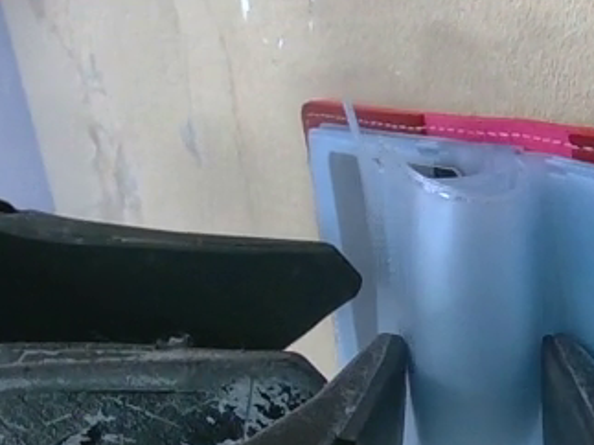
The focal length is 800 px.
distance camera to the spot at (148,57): 336mm.
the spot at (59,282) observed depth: 187mm.
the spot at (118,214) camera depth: 456mm.
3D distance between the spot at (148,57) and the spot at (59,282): 168mm.
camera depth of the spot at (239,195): 283mm.
